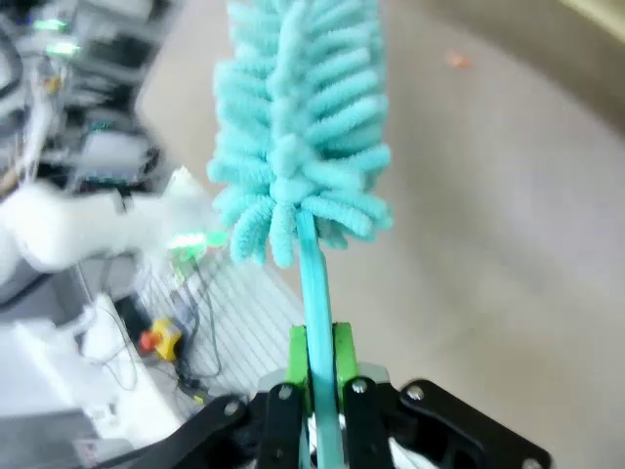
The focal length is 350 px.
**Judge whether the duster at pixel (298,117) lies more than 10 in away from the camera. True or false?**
False

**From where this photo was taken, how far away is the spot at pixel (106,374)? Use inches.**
26.5 in

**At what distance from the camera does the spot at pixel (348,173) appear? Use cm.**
14.0 cm

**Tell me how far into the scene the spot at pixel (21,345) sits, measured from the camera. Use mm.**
694 mm

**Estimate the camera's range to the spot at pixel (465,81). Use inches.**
12.4 in

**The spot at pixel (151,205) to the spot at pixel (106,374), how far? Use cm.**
40.9 cm

